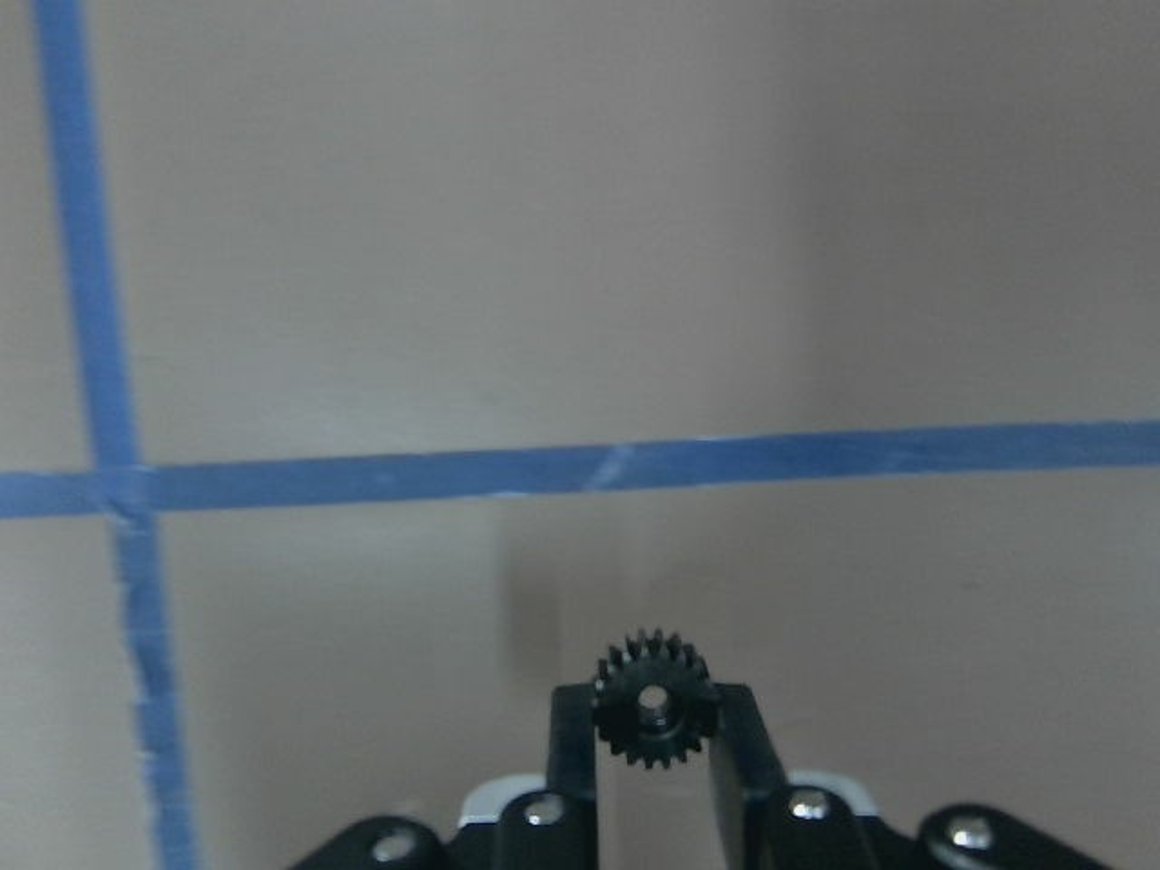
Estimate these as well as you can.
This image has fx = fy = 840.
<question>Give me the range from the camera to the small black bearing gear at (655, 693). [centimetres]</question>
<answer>15.3 centimetres</answer>
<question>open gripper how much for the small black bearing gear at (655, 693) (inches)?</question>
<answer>0.9 inches</answer>
